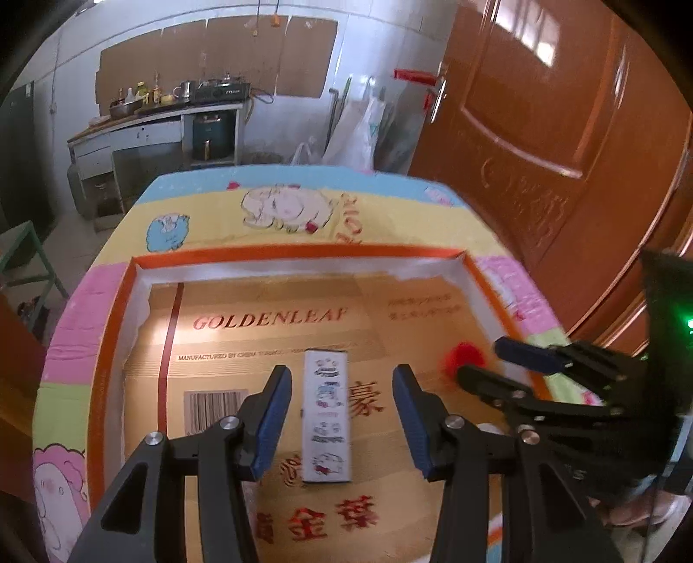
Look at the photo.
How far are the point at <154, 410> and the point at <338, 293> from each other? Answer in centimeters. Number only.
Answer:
15.8
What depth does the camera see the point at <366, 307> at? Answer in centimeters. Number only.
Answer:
20.4
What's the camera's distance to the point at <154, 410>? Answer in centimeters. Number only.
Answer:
11.8
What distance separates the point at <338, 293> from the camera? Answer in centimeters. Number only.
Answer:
20.9
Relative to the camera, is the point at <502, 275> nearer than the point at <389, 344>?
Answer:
nope
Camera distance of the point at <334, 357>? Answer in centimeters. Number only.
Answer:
15.4
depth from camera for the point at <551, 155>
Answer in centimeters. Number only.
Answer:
38.6
